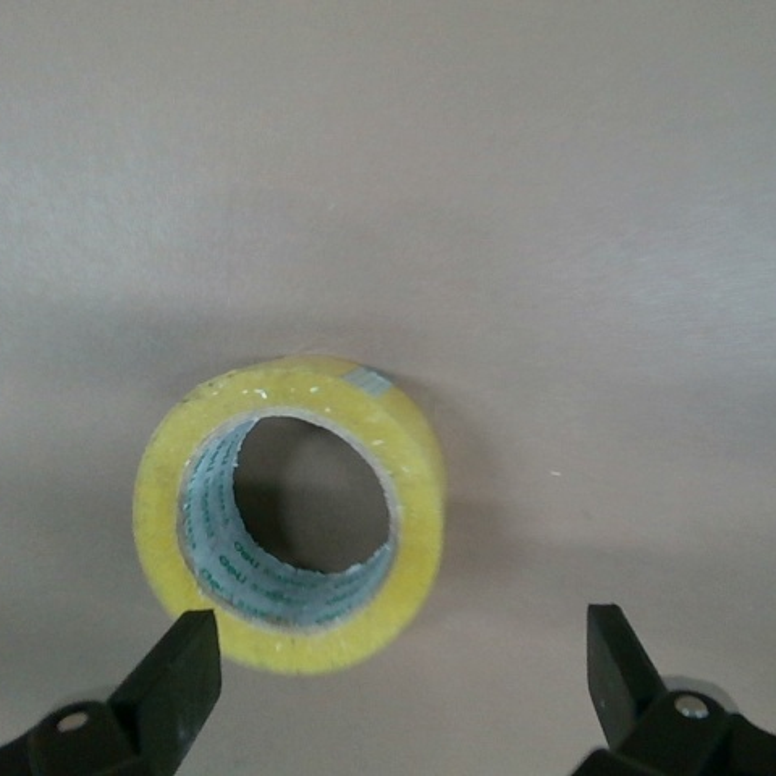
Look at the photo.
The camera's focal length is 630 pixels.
Operator check: the tape seen at (291,641) left or right of TCP? Answer: left
How far vertically does the tape seen at (291,641) sit from the gripper's forward line, in the gripper's own frame, in cm? No need to be exact. Spell it out. Answer: four centimetres down
